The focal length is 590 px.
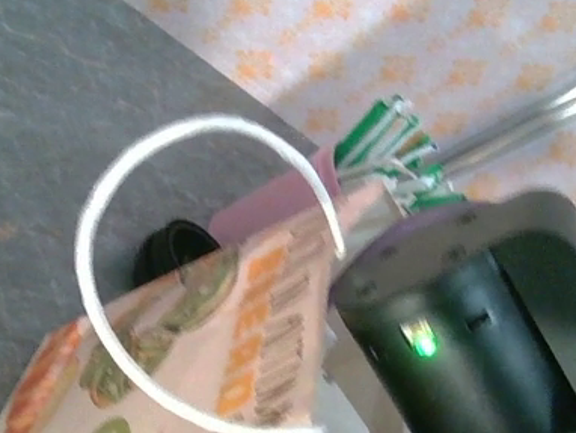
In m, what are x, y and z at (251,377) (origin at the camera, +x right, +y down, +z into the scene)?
(-0.014, 0.060, 0.216)

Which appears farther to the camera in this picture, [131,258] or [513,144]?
[513,144]

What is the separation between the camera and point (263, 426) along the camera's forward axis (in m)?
0.19

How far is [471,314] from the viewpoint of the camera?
0.494 ft

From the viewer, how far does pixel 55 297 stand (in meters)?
0.43

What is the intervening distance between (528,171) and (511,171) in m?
0.02

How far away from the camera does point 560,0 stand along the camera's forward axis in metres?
0.74

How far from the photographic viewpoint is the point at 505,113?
2.920ft

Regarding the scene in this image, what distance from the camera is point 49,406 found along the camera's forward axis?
310mm

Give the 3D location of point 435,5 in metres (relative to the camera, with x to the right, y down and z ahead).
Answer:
(0.171, -0.246, 0.725)

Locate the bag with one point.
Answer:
(183, 411)

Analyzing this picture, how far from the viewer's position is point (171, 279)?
0.33 m

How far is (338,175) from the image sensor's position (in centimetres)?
52.2

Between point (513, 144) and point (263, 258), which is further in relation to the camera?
point (513, 144)

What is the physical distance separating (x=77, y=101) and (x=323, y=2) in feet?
1.04

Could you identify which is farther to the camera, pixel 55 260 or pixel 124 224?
pixel 124 224

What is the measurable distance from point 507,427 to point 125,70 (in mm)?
550

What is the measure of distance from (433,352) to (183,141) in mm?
518
